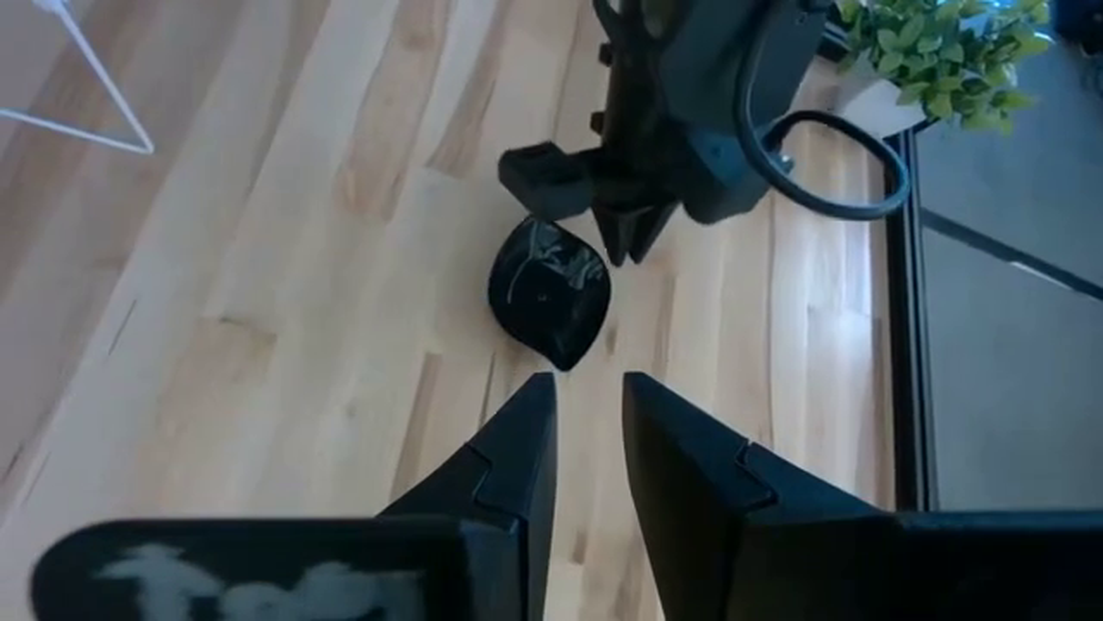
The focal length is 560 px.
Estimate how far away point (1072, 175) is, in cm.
233.2
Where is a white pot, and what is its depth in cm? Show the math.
Location: (867, 106)
Opposite edges: (842, 80), (903, 129)
Size in the image = √((903 - 842)² + (129 - 80)²) = 78 px
Physical size ≈ 7.5 cm
Depth = focal length · physical size / size in the image = 560 · 7.5 / 78 = 53.8 cm
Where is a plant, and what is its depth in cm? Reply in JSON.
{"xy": [948, 57], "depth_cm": 45.3}
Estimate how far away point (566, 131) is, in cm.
44.8
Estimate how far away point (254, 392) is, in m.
0.323
